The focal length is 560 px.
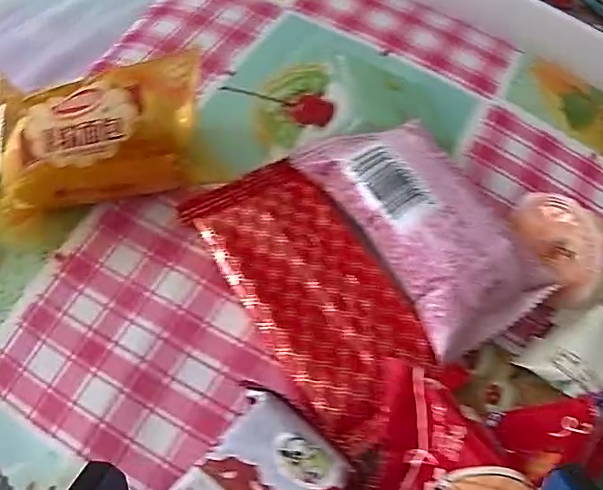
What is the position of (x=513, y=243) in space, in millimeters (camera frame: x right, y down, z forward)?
(80, -2, 201)

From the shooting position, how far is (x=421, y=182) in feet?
0.691

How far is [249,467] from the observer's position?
0.154 m

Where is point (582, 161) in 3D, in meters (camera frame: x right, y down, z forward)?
(0.147, -0.048, 0.267)

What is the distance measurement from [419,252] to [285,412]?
7.7 centimetres

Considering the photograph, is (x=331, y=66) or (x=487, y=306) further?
(x=331, y=66)

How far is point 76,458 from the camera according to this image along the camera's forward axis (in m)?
0.172

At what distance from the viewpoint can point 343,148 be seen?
227 millimetres

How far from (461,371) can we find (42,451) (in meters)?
0.157

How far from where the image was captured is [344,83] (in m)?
0.277

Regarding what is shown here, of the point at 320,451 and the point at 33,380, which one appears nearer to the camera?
the point at 320,451

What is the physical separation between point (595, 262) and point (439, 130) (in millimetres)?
104

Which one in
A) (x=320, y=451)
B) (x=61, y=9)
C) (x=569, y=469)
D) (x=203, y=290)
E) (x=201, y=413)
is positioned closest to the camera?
(x=569, y=469)

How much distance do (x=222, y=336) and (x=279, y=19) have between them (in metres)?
0.185

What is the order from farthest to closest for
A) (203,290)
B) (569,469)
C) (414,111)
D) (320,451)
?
1. (414,111)
2. (203,290)
3. (320,451)
4. (569,469)

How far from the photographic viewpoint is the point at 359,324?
0.659 ft

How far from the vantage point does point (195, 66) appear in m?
0.233

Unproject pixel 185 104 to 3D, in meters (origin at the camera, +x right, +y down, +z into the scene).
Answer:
(-0.048, -0.059, 0.223)

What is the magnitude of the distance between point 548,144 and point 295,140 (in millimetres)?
132

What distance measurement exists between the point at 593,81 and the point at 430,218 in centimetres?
21.4

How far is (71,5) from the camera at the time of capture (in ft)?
1.035

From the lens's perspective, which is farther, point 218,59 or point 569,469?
point 218,59

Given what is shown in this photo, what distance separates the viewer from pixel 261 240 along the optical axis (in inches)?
8.52
